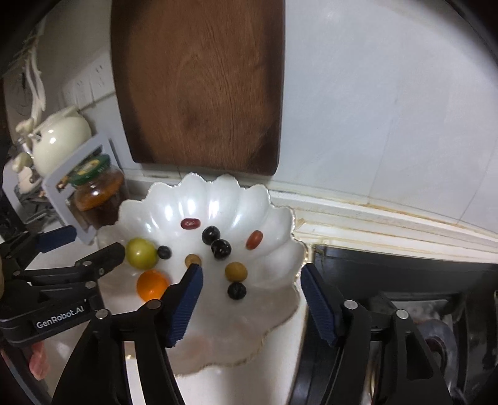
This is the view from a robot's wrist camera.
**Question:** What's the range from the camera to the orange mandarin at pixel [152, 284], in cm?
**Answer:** 19.7 cm, roughly.

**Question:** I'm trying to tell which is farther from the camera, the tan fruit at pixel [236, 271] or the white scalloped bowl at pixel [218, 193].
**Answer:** The white scalloped bowl, it's more distant.

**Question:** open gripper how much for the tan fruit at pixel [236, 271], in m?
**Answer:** I'd estimate 0.029 m.

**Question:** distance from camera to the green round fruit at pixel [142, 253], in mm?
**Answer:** Approximately 227 mm.

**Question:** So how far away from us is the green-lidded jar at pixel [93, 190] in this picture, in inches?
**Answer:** Roughly 8.5 in.

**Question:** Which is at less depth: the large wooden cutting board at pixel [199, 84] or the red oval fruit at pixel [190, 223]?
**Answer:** Closer: the large wooden cutting board

